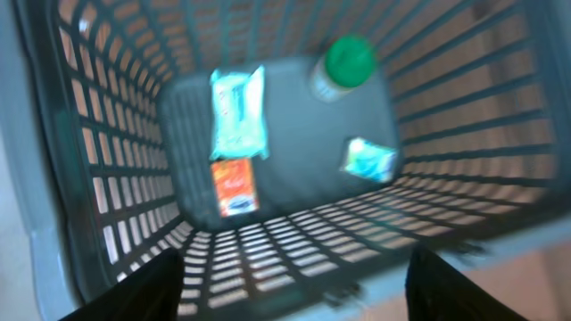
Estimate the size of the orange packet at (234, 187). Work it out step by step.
True size ≈ 7.2 cm
Edges: (230, 161), (239, 213)
Size in the image = √((239 − 230)² + (213 − 161)²) = 53 px
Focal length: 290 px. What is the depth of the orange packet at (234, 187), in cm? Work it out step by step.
Depth = focal length × true size / size in the image = 290 × 7.2 / 53 = 39.4 cm
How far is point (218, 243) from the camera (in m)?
0.357
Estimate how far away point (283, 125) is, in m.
0.446
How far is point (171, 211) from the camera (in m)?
0.362
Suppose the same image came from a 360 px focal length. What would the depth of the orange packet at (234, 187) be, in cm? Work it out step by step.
Depth = focal length × true size / size in the image = 360 × 7.2 / 53 = 48.9 cm
